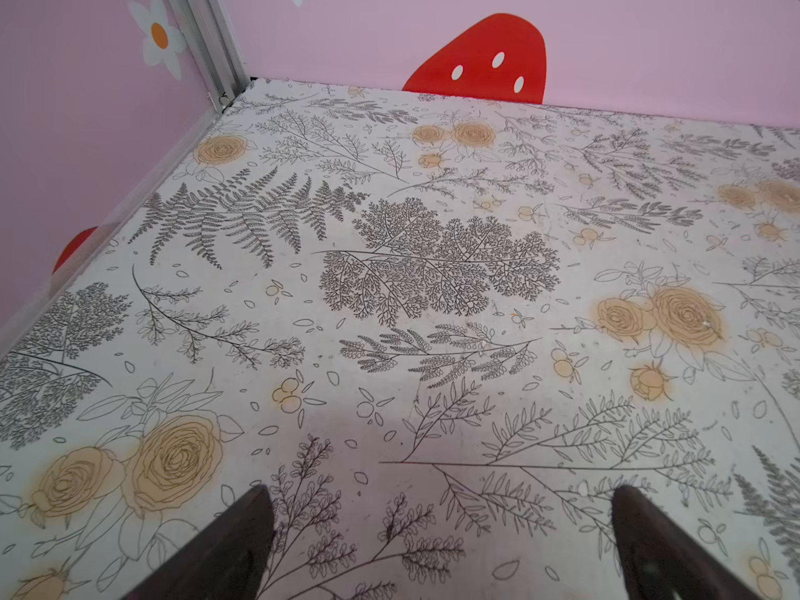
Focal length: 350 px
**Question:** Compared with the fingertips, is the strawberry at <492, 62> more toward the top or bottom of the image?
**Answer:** top

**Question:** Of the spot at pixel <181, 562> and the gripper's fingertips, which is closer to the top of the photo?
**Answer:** the gripper's fingertips

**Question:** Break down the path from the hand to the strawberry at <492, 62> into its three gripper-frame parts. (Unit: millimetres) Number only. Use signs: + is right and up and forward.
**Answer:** +49, +131, +344

